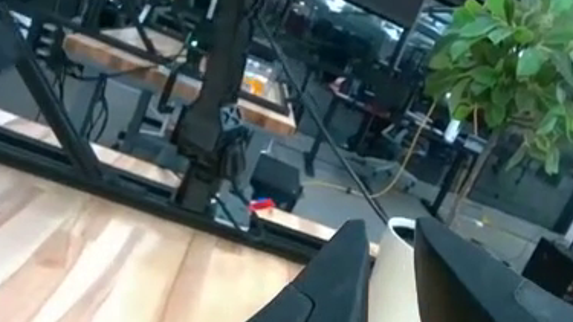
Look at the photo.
nearest pick (the spot at (338, 252), the spot at (520, 12)):
The spot at (338, 252).
camera range to the spot at (437, 54):
52 centimeters.
measured depth of the spot at (87, 17):
196 centimeters.
depth reading for the spot at (197, 232):
72 centimeters.
depth reading for the spot at (443, 167):
473 centimeters.
measured depth of the spot at (90, 209):
67 centimeters.
true distance the spot at (437, 54) to the spot at (520, 12):
10 centimeters.
